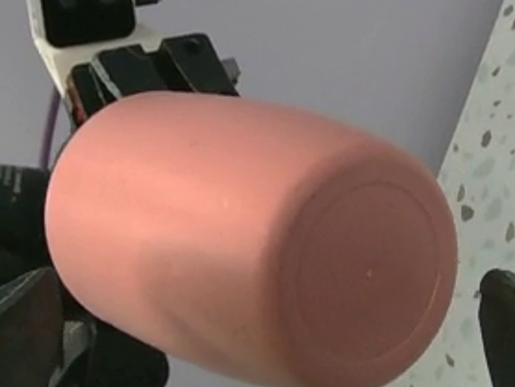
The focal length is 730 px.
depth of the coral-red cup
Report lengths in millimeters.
approximately 137 mm
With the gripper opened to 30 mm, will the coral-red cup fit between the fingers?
nope
